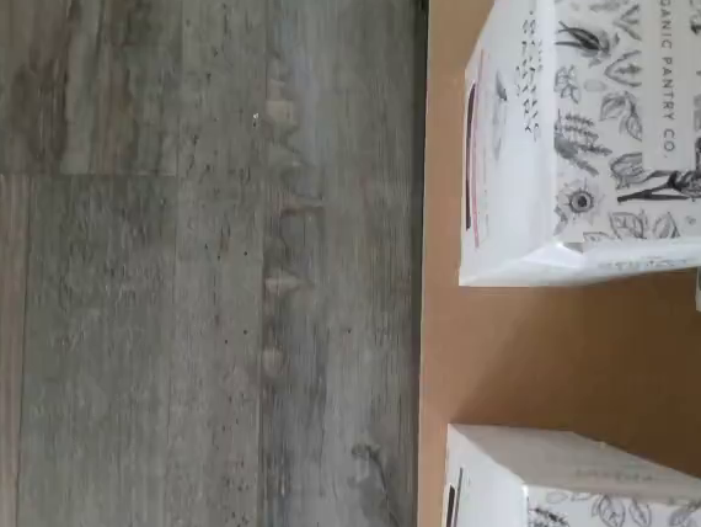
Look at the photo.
[request] Is the camera closer to the surface at x=1, y=355 than to the surface at x=472, y=240?
[reply] No
[request] Could you work out the distance between the surface at x=333, y=405 and the surface at x=381, y=51 in centimetres?
[reply] 22.7
[request] dist the surface at x=317, y=298 to the surface at x=1, y=355 in centimetres?
[reply] 19.2
[request] is the surface at x=317, y=298 closer than 83 cm to the camera
[reply] Yes
[request] How far does the camera sit from the surface at x=68, y=435 in centimetres?
[reply] 44.9
[request] please estimate depth for the surface at x=261, y=336
Report lengths in centimetres.
[reply] 45.9
